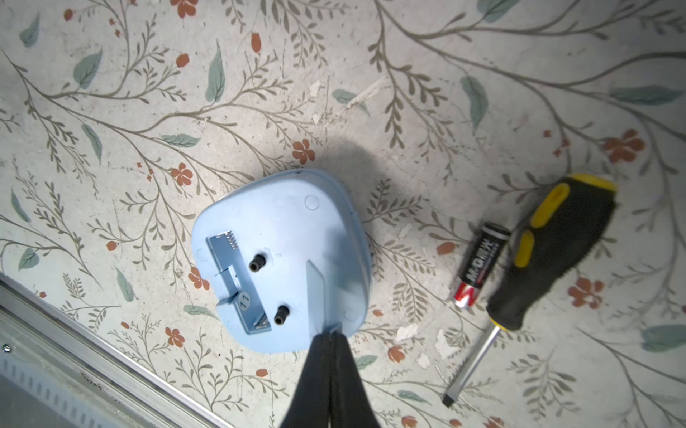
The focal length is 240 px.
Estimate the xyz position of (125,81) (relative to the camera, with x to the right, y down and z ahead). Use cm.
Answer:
(-14.3, -8.2, 15.1)

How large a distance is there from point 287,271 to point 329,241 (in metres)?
0.028

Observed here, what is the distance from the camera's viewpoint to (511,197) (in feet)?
0.456

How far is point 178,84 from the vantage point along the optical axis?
0.483 ft

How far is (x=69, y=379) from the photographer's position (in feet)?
0.765

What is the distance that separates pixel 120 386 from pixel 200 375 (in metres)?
0.100

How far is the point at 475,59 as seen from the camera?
12.4 cm

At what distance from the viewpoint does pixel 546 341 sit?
6.20 inches

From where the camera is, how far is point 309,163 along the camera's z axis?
149 millimetres

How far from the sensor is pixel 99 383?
232mm

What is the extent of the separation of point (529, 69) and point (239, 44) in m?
0.156

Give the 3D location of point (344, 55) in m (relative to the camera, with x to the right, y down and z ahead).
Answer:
(0.001, -0.081, 0.131)

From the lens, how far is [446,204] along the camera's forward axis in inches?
5.69

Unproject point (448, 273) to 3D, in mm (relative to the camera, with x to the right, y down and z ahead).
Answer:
(66, 35, 155)

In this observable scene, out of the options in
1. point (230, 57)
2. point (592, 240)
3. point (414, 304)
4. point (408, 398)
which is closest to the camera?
point (592, 240)

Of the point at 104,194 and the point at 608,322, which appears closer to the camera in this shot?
the point at 608,322

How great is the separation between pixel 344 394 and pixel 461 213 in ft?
0.376

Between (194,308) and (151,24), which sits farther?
(194,308)

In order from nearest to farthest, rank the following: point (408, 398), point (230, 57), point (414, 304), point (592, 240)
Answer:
point (592, 240) → point (230, 57) → point (414, 304) → point (408, 398)

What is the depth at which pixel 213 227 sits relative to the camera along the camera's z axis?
124 millimetres

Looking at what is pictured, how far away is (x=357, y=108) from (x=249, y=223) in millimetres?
84

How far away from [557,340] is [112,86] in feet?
1.068

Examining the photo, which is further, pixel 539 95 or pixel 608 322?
pixel 608 322
